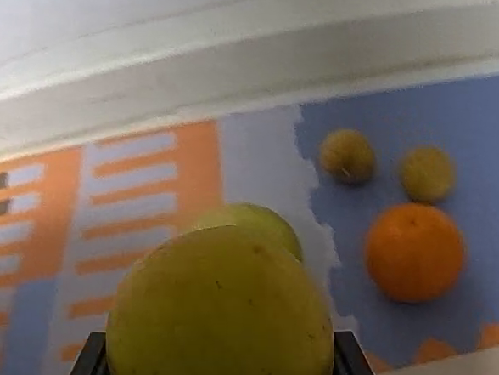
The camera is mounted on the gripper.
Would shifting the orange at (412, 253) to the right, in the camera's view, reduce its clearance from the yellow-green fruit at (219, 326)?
no
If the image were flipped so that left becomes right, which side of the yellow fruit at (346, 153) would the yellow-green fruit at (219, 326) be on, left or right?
right
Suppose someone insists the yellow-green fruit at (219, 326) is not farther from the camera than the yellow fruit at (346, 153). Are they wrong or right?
right
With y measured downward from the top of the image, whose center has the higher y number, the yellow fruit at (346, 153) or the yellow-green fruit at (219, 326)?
the yellow-green fruit
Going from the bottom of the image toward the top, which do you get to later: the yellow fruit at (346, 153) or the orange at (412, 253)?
the yellow fruit
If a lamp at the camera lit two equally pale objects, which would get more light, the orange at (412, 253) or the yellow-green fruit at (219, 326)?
the yellow-green fruit
